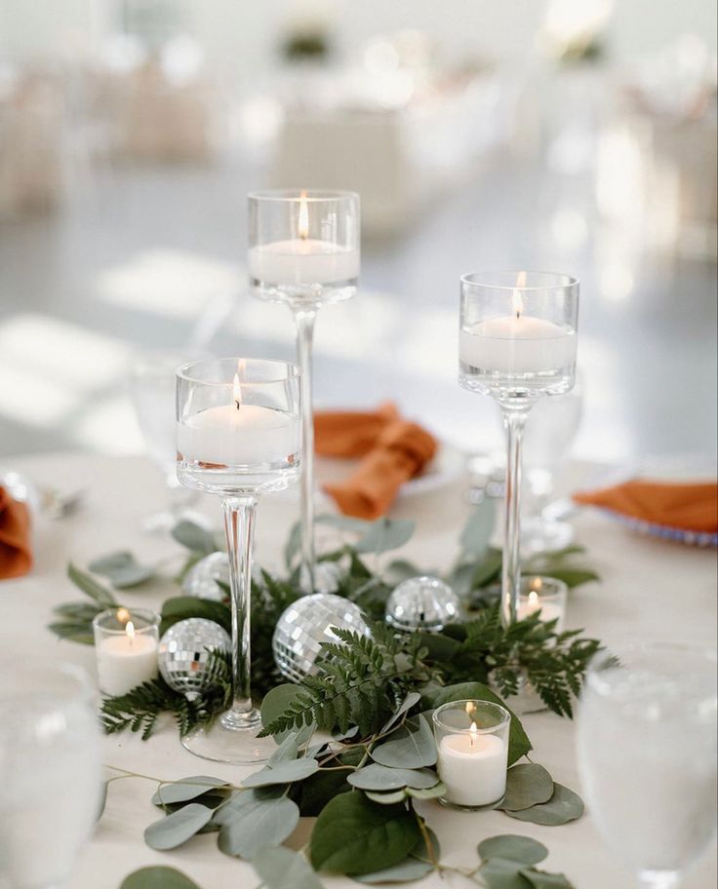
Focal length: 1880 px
The stemmed glass candle holder near column 238, row 472 has a depth from the camera of 3.8 feet.
The real-world distance between the tall glass candle holder near column 303, row 284 and the stemmed glass candle holder near column 238, row 472 is approximately 0.8 feet.
From the lens, the glass votive holder near column 472, row 753 is about 3.7 feet away.
